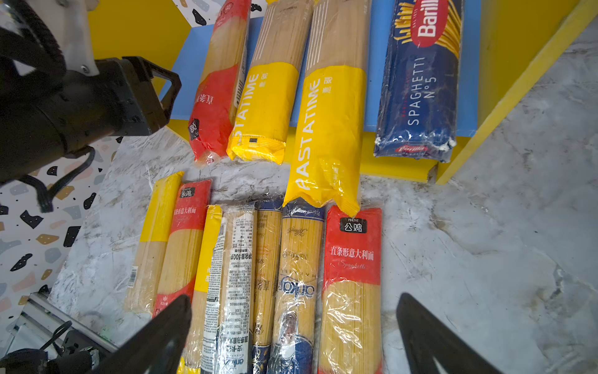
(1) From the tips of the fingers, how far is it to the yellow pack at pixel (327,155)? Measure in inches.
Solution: 5.6in.
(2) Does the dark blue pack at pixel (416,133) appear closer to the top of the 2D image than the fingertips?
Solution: Yes.
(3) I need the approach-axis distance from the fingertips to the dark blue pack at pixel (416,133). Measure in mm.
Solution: 119mm.
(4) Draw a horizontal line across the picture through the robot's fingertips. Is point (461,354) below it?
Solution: Yes.
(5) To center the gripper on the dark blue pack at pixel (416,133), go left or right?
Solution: Right.
